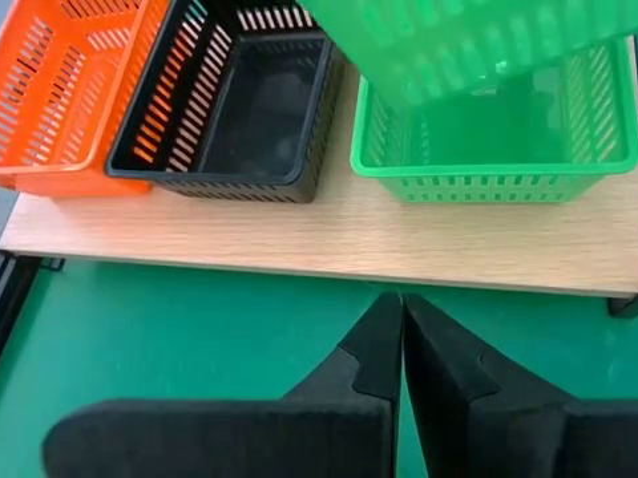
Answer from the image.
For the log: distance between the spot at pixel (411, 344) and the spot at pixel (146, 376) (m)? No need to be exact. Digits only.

0.26

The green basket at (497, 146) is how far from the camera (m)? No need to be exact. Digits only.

0.22

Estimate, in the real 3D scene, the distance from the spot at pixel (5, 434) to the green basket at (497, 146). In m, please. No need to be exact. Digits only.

0.37

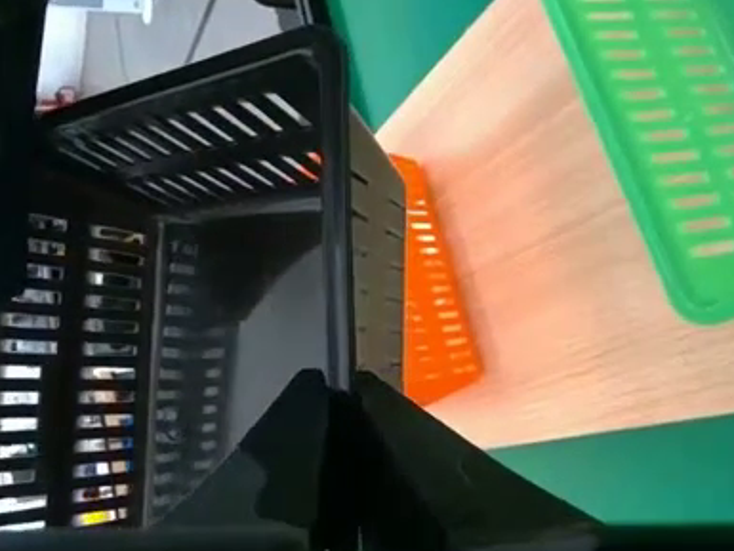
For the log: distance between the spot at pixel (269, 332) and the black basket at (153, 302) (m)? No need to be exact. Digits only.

0.05

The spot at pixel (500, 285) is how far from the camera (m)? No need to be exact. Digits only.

0.31

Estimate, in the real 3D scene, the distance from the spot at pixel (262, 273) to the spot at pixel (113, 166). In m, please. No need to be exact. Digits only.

0.05

